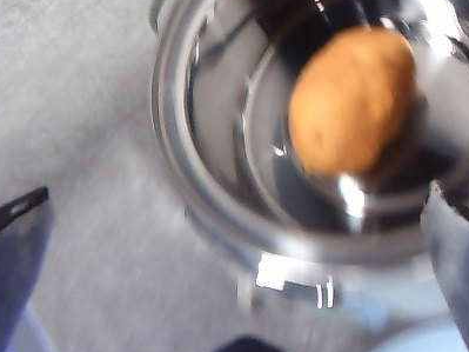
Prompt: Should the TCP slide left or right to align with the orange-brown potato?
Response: right

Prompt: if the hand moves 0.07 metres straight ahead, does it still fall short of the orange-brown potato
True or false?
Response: True

